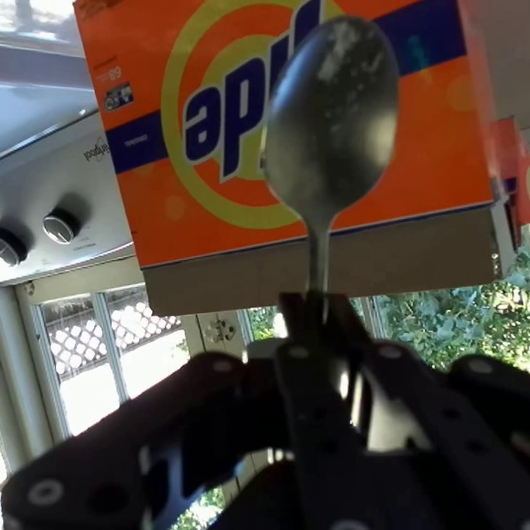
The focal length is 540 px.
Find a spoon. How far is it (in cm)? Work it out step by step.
Pixel: (328, 142)
Endpoints: (262, 145), (385, 168)
Span in the image = √((385 − 262)² + (168 − 145)²) = 125 px
True span ≈ 3.4 cm
Depth = focal length × true span ÷ span in the image = 540 × 3.4 ÷ 125 = 14.7 cm
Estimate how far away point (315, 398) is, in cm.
10.1
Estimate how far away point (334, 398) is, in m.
0.10
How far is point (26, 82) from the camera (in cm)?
49.2
